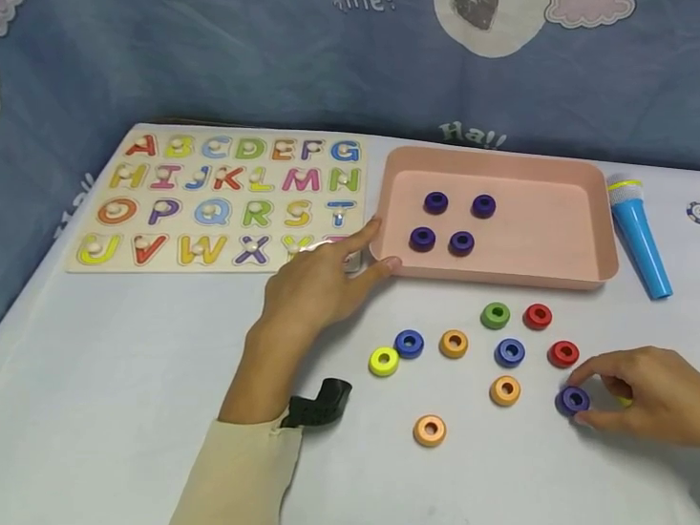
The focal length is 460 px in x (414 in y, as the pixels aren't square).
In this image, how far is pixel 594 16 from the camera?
441 mm

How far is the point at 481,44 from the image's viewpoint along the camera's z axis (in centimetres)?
49.2

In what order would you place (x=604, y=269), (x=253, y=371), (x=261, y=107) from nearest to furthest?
(x=253, y=371) → (x=604, y=269) → (x=261, y=107)

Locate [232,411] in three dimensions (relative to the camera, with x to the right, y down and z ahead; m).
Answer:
(-0.082, 0.121, 0.374)

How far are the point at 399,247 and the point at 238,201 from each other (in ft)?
0.653

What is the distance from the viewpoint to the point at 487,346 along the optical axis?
460mm

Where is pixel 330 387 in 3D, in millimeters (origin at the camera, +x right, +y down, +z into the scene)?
(-15, 121, 422)

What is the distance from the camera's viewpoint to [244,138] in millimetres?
637

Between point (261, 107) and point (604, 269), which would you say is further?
point (261, 107)

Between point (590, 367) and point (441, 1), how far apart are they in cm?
43.3

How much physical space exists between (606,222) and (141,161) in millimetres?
571

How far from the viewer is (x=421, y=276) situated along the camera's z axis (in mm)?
512

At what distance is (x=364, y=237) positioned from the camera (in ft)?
1.553

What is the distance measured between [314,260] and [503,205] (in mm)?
254

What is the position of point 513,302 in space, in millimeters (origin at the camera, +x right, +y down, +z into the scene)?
(175, 50, 478)

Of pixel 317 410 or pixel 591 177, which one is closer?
pixel 317 410

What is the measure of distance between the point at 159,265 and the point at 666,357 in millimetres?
504

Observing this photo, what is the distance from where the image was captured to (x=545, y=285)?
0.490m

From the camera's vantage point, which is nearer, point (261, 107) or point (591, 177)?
point (591, 177)

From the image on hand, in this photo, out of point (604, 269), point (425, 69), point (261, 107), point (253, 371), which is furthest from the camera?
point (261, 107)

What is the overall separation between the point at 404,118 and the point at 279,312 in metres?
0.376

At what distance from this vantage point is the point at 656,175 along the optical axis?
556 mm

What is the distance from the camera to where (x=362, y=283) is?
447 mm
